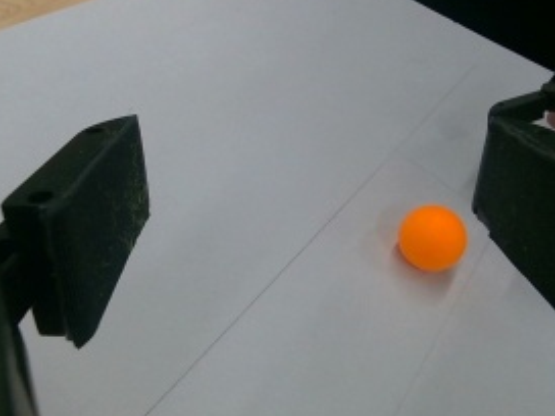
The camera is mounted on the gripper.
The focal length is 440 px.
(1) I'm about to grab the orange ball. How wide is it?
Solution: 3.9 centimetres
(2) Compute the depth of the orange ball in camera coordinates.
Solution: 25.7 centimetres
